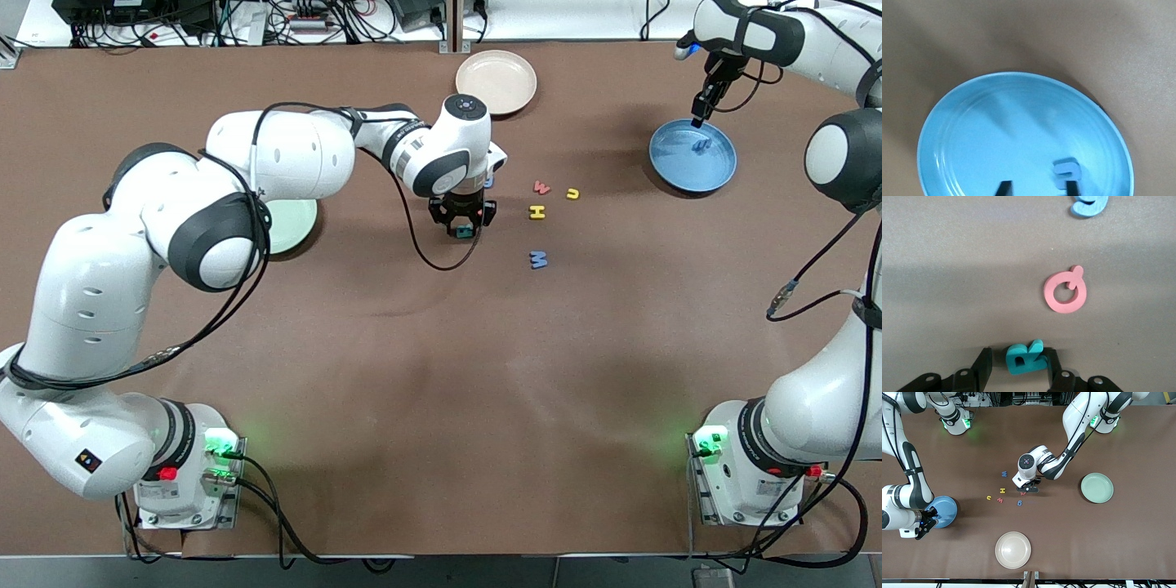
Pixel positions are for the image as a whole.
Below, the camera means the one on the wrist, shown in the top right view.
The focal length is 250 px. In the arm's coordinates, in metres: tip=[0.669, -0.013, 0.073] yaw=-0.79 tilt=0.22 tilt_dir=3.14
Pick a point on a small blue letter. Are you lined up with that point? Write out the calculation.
Small blue letter: pixel (1066, 171)
Where the gripper would land: (1054, 145)
Gap right in the image ≈ 0.011 m
Gap up in the image ≈ -0.025 m
Image right, in the arm's axes = (cos(yaw), sin(yaw)) = (cos(-0.79), sin(-0.79)) = (0.704, -0.710)
Image up, in the arm's axes = (-sin(yaw), cos(yaw)) = (0.710, 0.704)
Move = gap right × image right + gap up × image up = 0.011 × (0.704, -0.710) + (-0.025) × (0.710, 0.704) = (-0.010, -0.025) m
Target = tip + move = (0.669, -0.013) + (-0.010, -0.025) = (0.659, -0.038) m
Length of the move = √((-0.010)² + (-0.025)²) = 0.027 m
Lined up (within 0.02 m)? 0.027 ≥ 0.02, so no
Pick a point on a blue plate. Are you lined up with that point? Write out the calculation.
Blue plate: pixel (950, 120)
Where the gripper would land: (1054, 145)
Gap right in the image ≈ -0.096 m
Gap up in the image ≈ 0.023 m
Image right, in the arm's axes = (cos(yaw), sin(yaw)) = (cos(-0.79), sin(-0.79)) = (0.704, -0.710)
Image up, in the arm's axes = (-sin(yaw), cos(yaw)) = (0.710, 0.704)
Move = gap right × image right + gap up × image up = -0.096 × (0.704, -0.710) + 0.023 × (0.710, 0.704) = (-0.051, 0.084) m
Target = tip + move = (0.669, -0.013) + (-0.051, 0.084) = (0.618, 0.071) m
Length of the move = √((-0.051)² + 0.084²) = 0.098 m
Lined up (within 0.02 m)? 0.098 ≥ 0.02, so no
